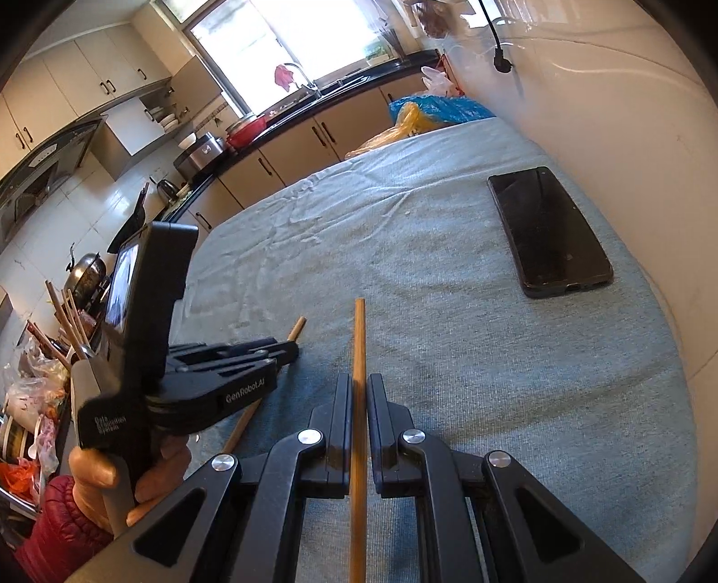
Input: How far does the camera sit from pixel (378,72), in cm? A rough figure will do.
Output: approx. 122 centimetres
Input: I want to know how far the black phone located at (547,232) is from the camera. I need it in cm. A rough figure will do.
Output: approx. 18 centimetres
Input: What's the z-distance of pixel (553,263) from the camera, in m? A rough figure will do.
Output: approx. 0.17 metres
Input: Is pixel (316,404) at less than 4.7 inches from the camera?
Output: no
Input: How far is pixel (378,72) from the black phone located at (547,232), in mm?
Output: approx. 1583 millimetres
